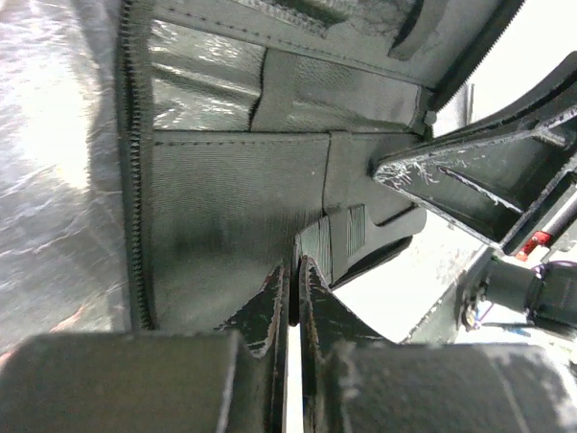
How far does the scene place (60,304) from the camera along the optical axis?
114 millimetres

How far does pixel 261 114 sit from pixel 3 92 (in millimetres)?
80

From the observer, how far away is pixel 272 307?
0.094 meters

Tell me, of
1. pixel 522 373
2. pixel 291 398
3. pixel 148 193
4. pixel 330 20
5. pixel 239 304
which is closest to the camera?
pixel 522 373

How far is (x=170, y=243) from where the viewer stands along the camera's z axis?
131 mm

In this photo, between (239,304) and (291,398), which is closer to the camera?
(291,398)

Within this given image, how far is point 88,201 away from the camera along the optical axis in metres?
0.113

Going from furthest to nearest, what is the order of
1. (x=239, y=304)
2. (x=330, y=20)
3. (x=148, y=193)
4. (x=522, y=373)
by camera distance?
(x=239, y=304)
(x=330, y=20)
(x=148, y=193)
(x=522, y=373)

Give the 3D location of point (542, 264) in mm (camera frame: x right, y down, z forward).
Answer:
(337, 64, 483)

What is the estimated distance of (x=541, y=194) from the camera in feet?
0.599

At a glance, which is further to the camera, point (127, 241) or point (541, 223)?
point (541, 223)

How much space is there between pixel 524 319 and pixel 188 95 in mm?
562

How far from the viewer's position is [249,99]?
140mm

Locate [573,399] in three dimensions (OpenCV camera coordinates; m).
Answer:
(0.024, 0.016, 0.031)

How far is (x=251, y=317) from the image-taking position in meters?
0.088

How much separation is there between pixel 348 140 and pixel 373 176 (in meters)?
0.035

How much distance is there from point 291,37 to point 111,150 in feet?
0.245

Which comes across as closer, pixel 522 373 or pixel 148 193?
pixel 522 373

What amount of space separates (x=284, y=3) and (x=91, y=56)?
2.45 inches

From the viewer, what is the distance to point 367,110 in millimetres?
200

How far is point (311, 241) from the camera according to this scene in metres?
0.192

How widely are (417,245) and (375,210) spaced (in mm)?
107

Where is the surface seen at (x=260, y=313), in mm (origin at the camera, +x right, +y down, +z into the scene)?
(-7, 23, 91)
